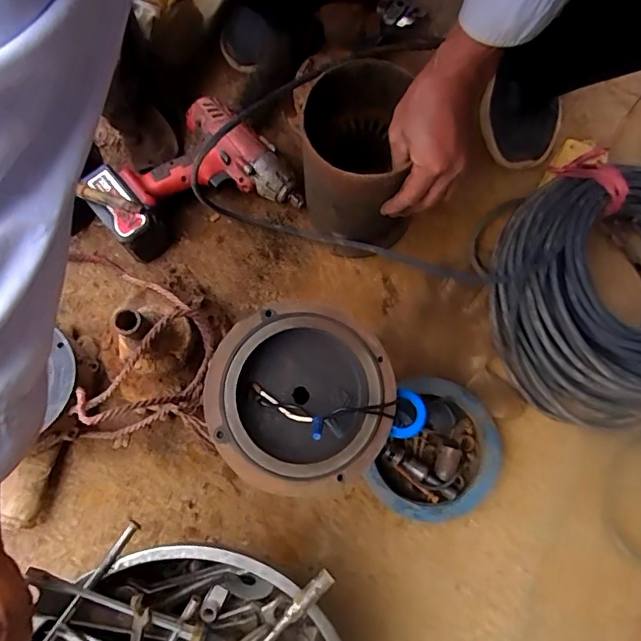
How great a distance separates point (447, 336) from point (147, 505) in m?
0.416

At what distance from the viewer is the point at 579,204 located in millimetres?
547

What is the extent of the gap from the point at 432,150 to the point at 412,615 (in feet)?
1.647

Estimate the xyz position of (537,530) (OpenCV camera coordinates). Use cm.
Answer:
(25.7, 24.9, 58.0)

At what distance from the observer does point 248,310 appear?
629 millimetres

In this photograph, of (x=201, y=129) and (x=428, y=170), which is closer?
(x=428, y=170)

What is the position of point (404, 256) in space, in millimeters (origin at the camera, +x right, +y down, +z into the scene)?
(111, -85, 648)

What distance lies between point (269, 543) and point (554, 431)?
364mm

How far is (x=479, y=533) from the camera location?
1.898 feet

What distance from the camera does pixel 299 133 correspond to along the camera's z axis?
67.9 cm

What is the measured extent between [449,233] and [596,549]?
1.424 feet

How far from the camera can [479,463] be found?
56.3 centimetres

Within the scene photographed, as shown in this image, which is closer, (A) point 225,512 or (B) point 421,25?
(A) point 225,512

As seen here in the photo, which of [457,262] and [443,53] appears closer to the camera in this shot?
[443,53]

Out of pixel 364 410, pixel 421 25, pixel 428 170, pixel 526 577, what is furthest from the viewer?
pixel 421 25

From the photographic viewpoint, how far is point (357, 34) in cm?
67.2

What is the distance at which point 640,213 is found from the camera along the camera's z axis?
1.943 feet

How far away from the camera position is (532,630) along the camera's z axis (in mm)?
563

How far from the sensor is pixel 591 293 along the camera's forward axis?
0.533m

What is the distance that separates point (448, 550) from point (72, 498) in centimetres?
44.7

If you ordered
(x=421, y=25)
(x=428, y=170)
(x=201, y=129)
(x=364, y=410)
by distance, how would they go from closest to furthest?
(x=364, y=410) → (x=428, y=170) → (x=201, y=129) → (x=421, y=25)

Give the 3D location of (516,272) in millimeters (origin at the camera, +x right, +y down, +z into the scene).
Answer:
(223, -55, 560)

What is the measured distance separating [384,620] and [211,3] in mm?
812
